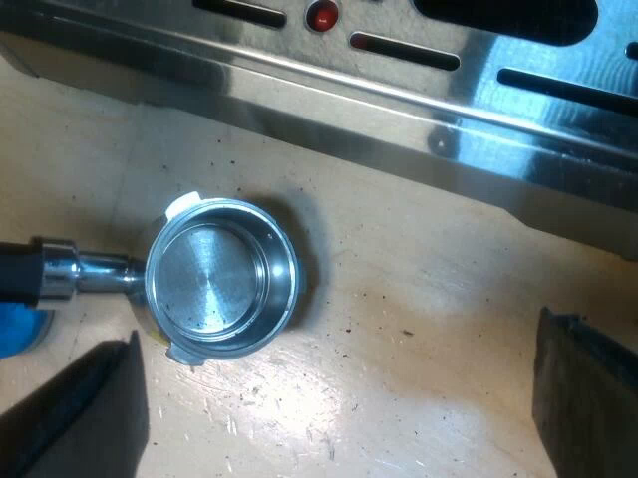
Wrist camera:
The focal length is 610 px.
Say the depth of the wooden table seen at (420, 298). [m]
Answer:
0.244m
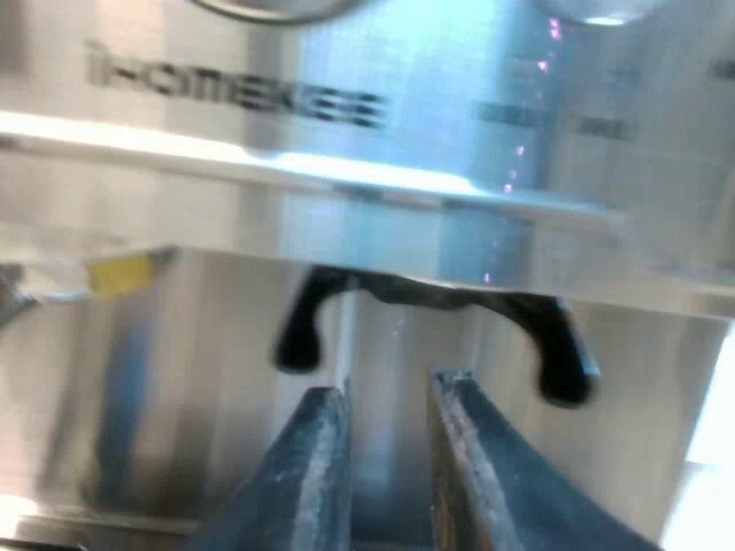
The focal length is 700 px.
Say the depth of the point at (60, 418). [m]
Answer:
0.256m
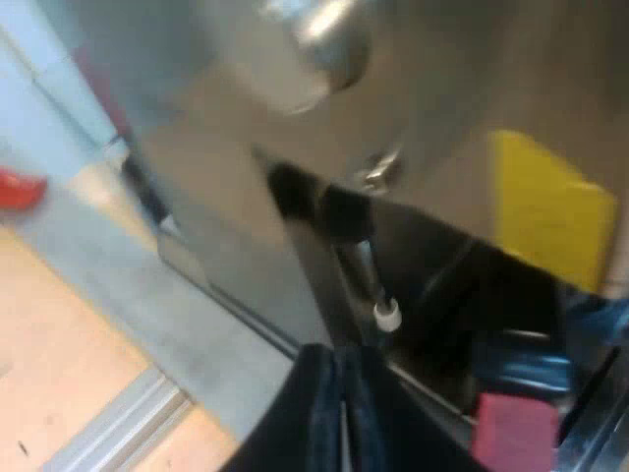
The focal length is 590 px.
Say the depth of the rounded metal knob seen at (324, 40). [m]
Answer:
0.123m
